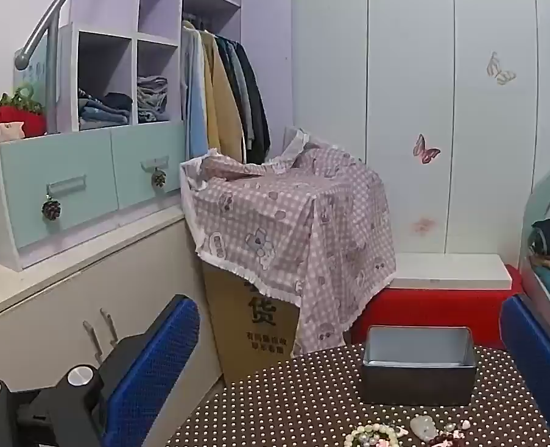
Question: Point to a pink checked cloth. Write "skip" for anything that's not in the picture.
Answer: <290, 223>

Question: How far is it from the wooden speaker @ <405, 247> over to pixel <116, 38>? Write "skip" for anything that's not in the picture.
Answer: skip

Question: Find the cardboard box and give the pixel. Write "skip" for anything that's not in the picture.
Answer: <253, 332>

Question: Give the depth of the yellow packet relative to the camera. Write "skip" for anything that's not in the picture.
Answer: skip

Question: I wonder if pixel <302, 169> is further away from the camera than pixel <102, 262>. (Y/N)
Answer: Y

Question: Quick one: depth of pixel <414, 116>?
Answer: 157.0 centimeters

